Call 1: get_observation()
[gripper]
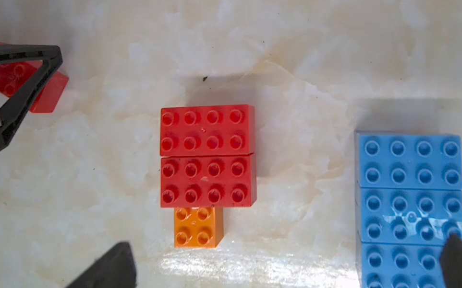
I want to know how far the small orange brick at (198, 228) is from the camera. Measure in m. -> The depth is 0.26 m.
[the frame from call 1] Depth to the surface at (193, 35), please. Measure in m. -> Close to 0.27 m.
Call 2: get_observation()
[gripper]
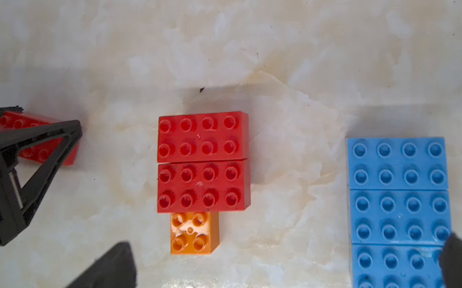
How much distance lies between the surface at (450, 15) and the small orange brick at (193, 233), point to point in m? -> Around 0.26 m, point to point.
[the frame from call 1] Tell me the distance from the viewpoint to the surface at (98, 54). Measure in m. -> Approximately 0.30 m.
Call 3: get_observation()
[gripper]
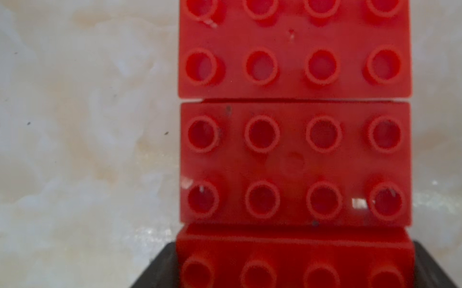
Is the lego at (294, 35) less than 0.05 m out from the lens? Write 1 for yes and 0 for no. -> 0
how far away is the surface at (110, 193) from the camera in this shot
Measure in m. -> About 0.15 m.
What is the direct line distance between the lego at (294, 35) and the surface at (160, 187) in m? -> Just about 0.09 m.
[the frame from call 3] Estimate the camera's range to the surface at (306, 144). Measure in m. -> Maybe 0.08 m.
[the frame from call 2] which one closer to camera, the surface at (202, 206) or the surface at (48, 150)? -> The surface at (202, 206) is closest.
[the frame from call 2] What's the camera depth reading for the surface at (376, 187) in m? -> The surface at (376, 187) sits about 0.21 m away.
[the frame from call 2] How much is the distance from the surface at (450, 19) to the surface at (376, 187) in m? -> Just about 0.15 m.
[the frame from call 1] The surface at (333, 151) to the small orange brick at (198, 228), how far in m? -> roughly 0.11 m
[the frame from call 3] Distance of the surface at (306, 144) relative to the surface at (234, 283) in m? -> I get 0.04 m.
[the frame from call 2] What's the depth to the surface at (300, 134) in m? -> 0.26 m from the camera.
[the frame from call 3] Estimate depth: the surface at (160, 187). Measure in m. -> The depth is 0.14 m.
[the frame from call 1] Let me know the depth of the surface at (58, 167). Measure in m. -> Depth: 0.31 m.
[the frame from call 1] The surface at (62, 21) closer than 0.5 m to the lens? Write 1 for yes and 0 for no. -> 1
